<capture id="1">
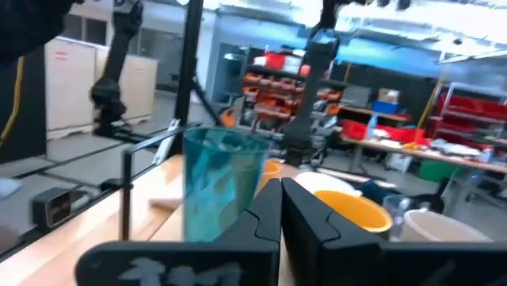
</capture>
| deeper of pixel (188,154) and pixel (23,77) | pixel (23,77) |
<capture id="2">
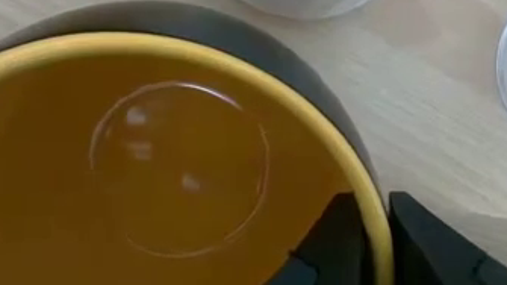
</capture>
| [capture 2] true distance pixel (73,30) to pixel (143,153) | 0.1 meters |
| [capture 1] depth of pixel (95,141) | 3.3 meters |
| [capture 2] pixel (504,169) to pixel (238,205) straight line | 0.1 meters |
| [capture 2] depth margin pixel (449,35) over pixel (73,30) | 0.1 meters |
